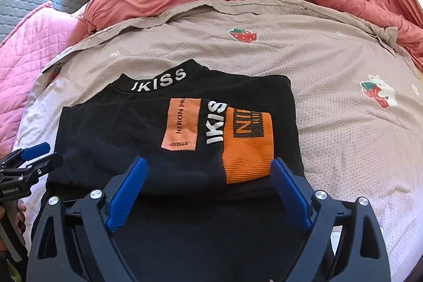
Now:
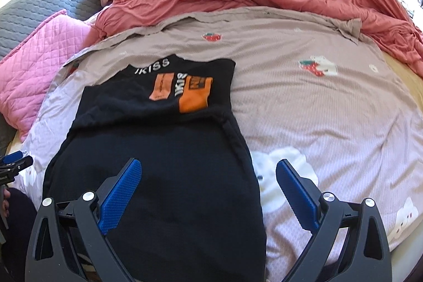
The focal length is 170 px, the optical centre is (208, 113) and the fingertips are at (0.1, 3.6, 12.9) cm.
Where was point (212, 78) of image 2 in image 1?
[270, 115]
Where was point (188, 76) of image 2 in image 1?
[228, 109]
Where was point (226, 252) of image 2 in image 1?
out of view
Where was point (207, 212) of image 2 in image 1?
out of view
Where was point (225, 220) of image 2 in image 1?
out of view
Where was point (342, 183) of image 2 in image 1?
out of view
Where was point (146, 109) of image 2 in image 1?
[157, 172]
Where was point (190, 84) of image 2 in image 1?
[235, 127]
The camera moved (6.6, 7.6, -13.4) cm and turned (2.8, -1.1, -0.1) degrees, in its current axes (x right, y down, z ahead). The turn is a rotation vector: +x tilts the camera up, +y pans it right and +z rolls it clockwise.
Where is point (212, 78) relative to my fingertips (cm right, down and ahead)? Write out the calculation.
Match in image 1: (270, 115)
Lens distortion: small
Corrected for the turn = (270, 115) rotated by (-2.8, 1.1, 0.1) degrees = (274, 123)
Parallax in x = 274 − 212 = 62 px
Pixels from centre = 274 − 208 = 66 px
Depth = (focal length × move right − pixels from centre × move ahead) ÷ parallax = (170 × 6.6 − 66 × (-13.4)) ÷ 62 = (1122 − (-884.4)) ÷ 62 = 2006.4 ÷ 62 = 32.4 cm
Right of the camera ≈ 0.7 cm
Down from the camera ≈ -6.8 cm
Offset = (right, down, depth) − fingertips = (0.7, -6.8, 32.4) − (0.1, 3.6, 12.9) = (0.6, -10.4, 19.5) cm
Would the fingertips close on that exact spot? no
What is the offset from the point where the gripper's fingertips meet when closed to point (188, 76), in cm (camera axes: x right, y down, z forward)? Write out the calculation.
Match in image 1: (228, 109)
Lens distortion: small
Corrected for the turn = (228, 109) rotated by (-2.8, 1.1, 0.1) degrees = (231, 117)
Parallax in x = 231 − 188 = 43 px
Pixels from centre = 231 − 208 = 23 px
Depth = (focal length × move right − pixels from centre × move ahead) ÷ parallax = (170 × 6.6 − 23 × (-13.4)) ÷ 43 = (1122 − (-308.2)) ÷ 43 = 1430.2 ÷ 43 = 33.3 cm
Right of the camera ≈ -4.1 cm
Down from the camera ≈ -7.5 cm
Offset = (right, down, depth) − fingertips = (-4.1, -7.5, 33.3) − (0.1, 3.6, 12.9) = (-4.2, -11.1, 20.4) cm
Would the fingertips close on that exact spot? no
